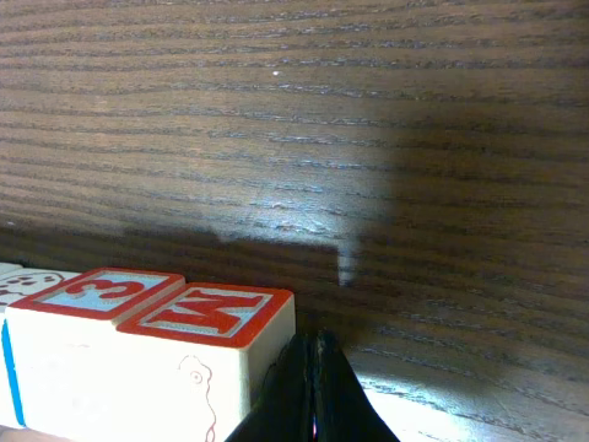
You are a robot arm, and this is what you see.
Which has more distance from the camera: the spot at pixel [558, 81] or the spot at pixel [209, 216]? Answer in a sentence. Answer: The more distant is the spot at pixel [209, 216].
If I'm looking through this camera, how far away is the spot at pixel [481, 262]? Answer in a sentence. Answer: It's roughly 0.083 m from the lens.
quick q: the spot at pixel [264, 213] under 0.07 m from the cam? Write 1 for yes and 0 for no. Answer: 0
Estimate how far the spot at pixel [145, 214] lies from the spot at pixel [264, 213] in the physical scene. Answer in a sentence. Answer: I'd say 0.035 m.
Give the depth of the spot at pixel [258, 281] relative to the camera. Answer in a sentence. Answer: The spot at pixel [258, 281] sits about 0.101 m away.
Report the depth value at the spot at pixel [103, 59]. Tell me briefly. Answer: Close to 0.103 m.
